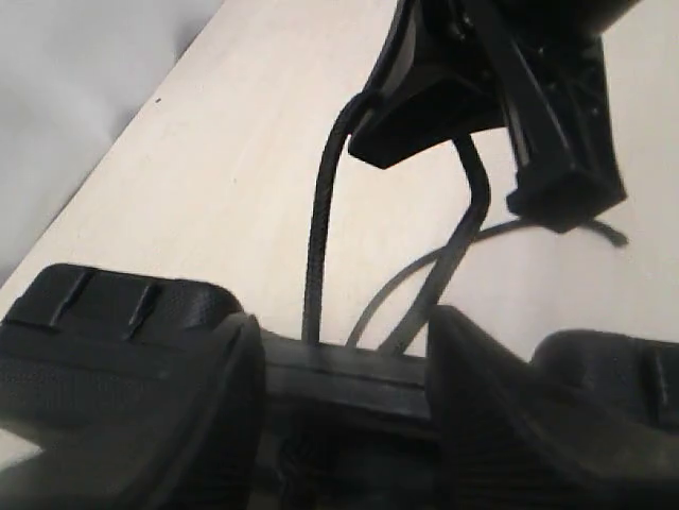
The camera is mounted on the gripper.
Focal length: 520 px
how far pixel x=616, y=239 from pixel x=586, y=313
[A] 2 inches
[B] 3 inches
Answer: [B]
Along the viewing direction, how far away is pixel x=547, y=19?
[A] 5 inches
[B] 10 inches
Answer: [A]
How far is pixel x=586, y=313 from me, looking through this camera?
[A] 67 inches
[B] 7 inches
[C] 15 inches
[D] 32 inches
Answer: [C]
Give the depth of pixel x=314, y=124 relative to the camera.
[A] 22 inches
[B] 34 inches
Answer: [A]
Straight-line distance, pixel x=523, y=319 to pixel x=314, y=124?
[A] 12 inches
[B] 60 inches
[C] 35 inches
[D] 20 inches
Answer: [A]
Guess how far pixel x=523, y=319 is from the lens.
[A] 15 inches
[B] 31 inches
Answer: [A]
